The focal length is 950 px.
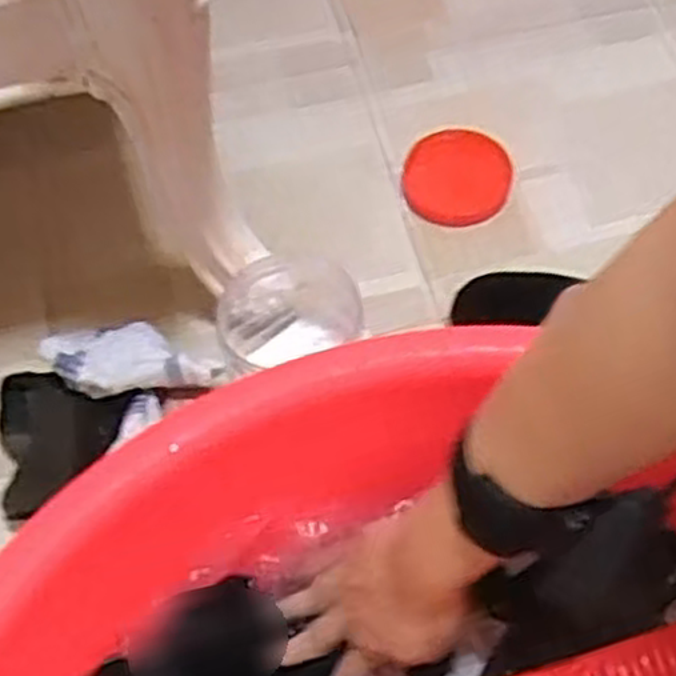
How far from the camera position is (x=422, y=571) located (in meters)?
0.469

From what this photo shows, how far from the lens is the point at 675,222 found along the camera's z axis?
333mm

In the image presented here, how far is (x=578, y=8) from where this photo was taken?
96.1 cm

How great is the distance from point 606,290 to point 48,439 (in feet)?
1.630

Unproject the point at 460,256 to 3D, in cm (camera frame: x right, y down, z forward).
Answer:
(10.6, -6.8, 80.3)

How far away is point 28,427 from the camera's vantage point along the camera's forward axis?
0.737 m

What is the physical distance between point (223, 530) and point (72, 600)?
0.092m

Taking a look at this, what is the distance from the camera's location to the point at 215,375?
73.5 centimetres

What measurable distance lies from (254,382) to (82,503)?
0.107 meters

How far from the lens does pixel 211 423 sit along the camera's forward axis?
1.731 feet

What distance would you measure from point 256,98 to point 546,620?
0.563 metres

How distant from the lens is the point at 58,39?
0.550m

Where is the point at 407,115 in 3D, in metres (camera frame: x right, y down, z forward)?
(0.067, -0.205, 0.892)

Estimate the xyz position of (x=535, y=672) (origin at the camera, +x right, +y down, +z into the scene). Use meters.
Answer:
(0.104, 0.177, 0.485)

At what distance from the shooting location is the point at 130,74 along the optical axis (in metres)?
0.563

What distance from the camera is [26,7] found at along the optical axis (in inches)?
21.10
